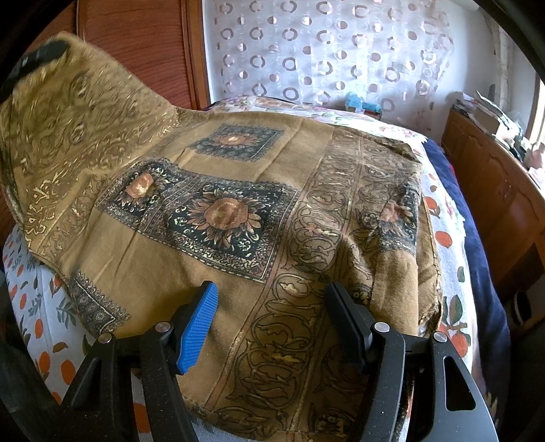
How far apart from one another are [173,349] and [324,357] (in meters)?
0.070

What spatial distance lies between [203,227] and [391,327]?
0.125m

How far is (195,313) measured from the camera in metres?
0.081

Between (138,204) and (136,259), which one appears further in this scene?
(138,204)

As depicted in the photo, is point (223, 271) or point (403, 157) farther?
point (403, 157)

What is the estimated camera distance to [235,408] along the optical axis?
0.227 ft

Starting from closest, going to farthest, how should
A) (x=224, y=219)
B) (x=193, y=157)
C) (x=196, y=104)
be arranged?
(x=224, y=219) → (x=193, y=157) → (x=196, y=104)

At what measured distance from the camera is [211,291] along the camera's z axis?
10.1 cm

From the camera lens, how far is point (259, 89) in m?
1.796

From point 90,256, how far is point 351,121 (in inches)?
53.78

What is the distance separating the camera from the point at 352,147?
22.7cm

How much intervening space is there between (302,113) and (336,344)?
1.349 metres

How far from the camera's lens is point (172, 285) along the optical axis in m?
0.114

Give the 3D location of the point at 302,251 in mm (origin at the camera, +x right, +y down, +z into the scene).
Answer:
(18, 18, 129)

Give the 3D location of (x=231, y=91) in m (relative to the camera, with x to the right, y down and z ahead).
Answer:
(-0.410, -1.318, 1.881)

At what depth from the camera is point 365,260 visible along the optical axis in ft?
0.399

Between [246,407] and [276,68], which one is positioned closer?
[246,407]

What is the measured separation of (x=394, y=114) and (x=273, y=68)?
1.160 metres

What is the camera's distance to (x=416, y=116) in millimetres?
1482

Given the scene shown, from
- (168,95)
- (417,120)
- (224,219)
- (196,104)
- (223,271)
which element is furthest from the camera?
(417,120)

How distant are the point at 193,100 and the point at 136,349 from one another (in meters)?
1.370

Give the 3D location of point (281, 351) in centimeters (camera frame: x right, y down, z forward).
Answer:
(0.4, 6.3, 9.1)

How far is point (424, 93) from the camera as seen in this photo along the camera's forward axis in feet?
4.260
